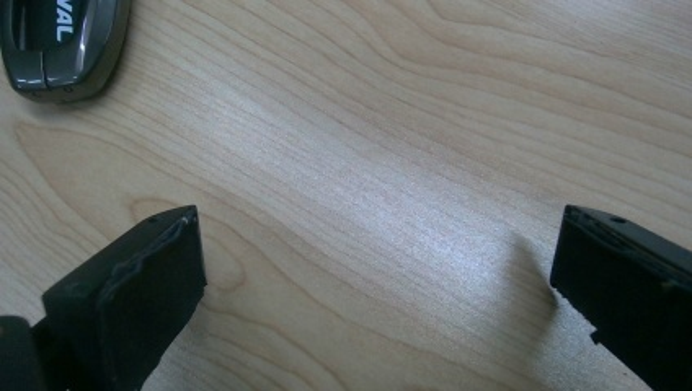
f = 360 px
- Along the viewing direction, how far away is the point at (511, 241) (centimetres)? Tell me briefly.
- The point at (511, 241) sits about 10.6 cm away.
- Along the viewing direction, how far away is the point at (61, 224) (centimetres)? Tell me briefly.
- The point at (61, 224) sits about 11.3 cm away.
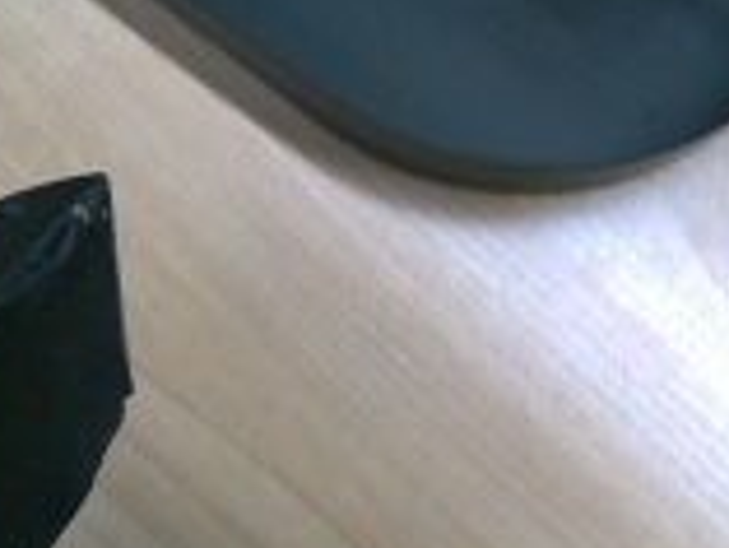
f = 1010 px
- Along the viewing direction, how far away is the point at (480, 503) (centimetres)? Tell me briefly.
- The point at (480, 503) sits about 21.3 cm away.
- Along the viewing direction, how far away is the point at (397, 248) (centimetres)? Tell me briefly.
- The point at (397, 248) sits about 22.1 cm away.
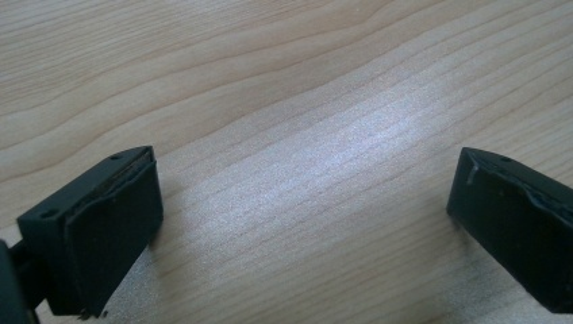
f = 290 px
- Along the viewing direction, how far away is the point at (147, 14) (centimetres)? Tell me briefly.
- The point at (147, 14) sits about 15.6 cm away.
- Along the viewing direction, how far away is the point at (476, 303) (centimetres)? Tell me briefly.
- The point at (476, 303) sits about 11.7 cm away.
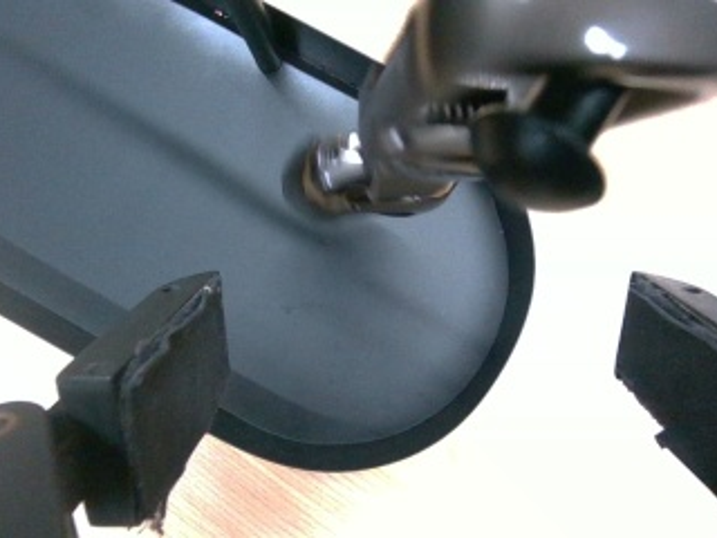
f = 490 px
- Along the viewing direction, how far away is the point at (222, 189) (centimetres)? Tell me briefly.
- The point at (222, 189) sits about 21.7 cm away.
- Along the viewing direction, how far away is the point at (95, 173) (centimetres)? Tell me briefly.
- The point at (95, 173) sits about 21.8 cm away.
